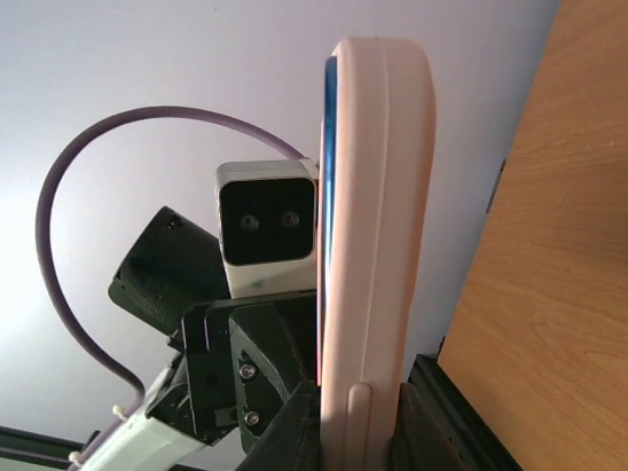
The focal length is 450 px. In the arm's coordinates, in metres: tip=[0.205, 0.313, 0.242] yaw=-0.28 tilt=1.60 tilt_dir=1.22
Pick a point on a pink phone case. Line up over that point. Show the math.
Pink phone case: at (385, 133)
Where the gripper would land: right of the image
Offset right in the image ~ 0.056 m (measured parallel to the ground, though from here the point appears left of the landing spot)
Offset up in the image ~ -0.015 m
Image right, in the arm's axes = (cos(yaw), sin(yaw)) = (cos(-0.28), sin(-0.28)) = (0.961, -0.276)
Image up, in the arm's axes = (-sin(yaw), cos(yaw)) = (0.276, 0.961)
Move = offset right * image right + offset up * image up = 0.056 * (0.961, -0.276) + (-0.015) * (0.276, 0.961) = (0.050, -0.030) m
New position = tip + move = (0.205, 0.313) + (0.050, -0.030) = (0.255, 0.283) m
Distance to move = sqrt(0.050**2 + (-0.030)**2) = 0.058 m
Lined up already (within 0.02 m)? 0.058 >= 0.02, so no
